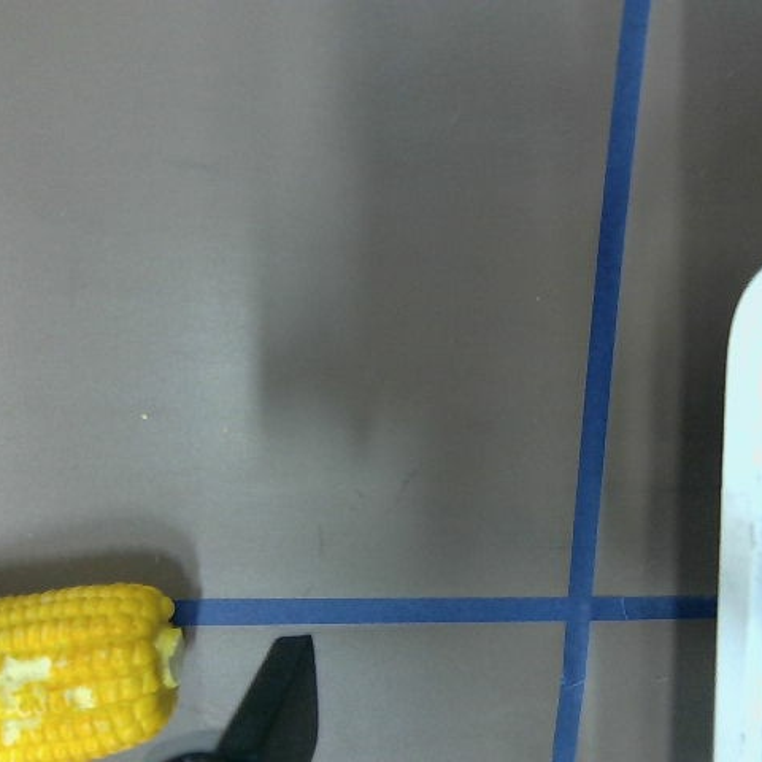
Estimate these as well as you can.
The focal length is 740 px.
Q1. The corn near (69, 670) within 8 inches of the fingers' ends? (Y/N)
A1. Y.

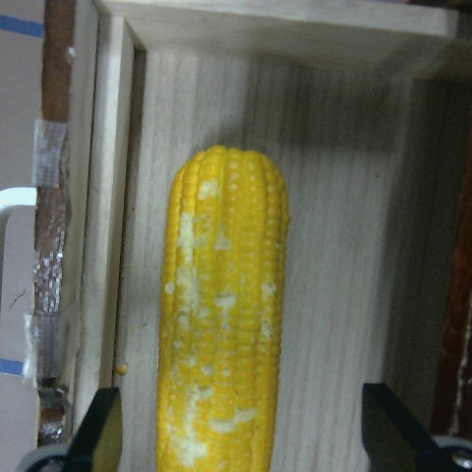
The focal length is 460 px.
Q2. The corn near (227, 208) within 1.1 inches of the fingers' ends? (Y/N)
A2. N.

